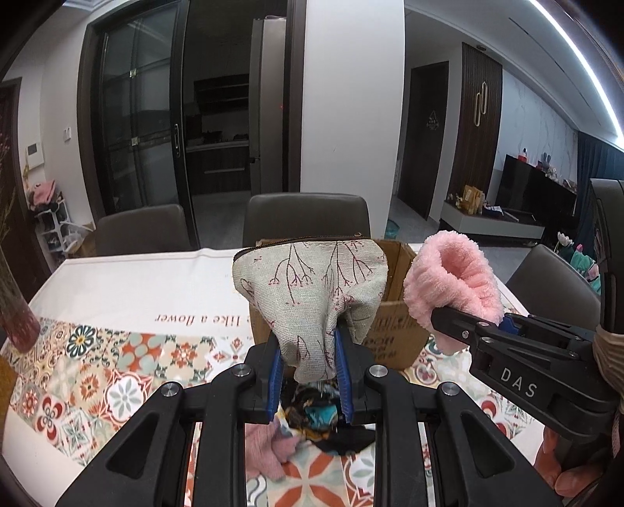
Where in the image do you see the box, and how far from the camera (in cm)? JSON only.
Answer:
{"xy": [394, 324], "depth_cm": 25.7}

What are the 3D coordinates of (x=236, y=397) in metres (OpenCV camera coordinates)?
(-0.023, 0.043, 0.067)

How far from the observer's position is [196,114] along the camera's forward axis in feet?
8.934

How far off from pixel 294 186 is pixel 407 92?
2.904 metres

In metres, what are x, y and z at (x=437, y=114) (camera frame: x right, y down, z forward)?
(1.564, -1.835, 2.183)

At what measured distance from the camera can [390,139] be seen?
4.060ft

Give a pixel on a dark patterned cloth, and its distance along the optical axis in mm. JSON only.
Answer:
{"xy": [320, 421], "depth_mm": 232}

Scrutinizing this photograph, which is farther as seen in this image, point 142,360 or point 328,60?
point 328,60

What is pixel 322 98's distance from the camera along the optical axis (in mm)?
1079

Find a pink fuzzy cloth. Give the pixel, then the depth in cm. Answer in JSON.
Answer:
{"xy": [269, 449], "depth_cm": 20.9}

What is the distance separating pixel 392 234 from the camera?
185.5 centimetres

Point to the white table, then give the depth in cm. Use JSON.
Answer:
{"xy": [137, 285], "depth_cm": 47.6}

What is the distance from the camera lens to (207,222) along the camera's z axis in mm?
2437

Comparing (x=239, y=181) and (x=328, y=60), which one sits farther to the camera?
(x=239, y=181)

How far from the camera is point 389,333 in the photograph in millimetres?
266

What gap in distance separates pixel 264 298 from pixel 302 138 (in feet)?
4.287

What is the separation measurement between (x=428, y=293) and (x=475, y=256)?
0.150 ft

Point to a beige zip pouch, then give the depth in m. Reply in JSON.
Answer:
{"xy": [312, 285], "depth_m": 0.120}

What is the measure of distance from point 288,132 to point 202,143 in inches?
97.93

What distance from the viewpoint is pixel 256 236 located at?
67.9 cm

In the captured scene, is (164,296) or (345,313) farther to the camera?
(164,296)

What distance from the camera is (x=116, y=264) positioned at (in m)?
0.541
